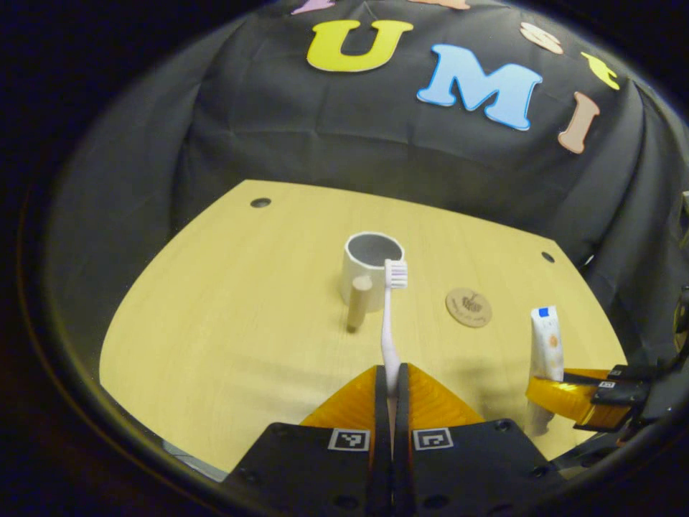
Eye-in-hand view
the wood-grain desk at pixel (227, 337) z distance from camera: 27.5 cm.
distance the wood-grain desk at pixel (227, 337) to pixel (535, 264): 74.6 cm.
pixel (357, 351) or pixel (296, 224) farther away: Pixel (296, 224).
